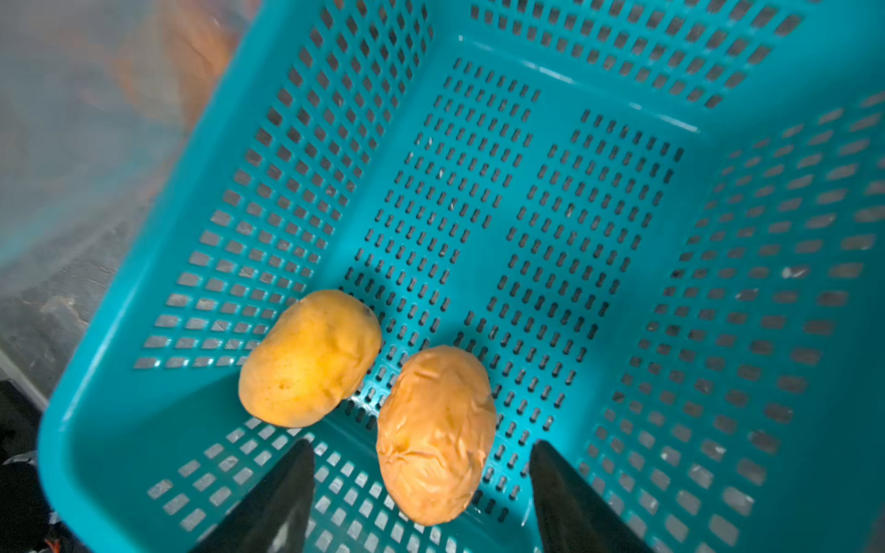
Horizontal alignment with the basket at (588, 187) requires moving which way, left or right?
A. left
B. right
B.
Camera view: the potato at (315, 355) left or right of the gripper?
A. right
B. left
B.
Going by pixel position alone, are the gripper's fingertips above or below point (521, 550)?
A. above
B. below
A.
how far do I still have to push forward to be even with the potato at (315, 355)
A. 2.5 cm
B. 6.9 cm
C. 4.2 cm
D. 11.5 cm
B.
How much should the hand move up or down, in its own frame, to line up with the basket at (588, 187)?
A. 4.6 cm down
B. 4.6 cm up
B.
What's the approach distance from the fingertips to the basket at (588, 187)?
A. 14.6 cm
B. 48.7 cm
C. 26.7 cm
A.
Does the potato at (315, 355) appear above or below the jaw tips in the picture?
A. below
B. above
B.
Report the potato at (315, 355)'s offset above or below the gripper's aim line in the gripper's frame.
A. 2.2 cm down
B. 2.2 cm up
A.
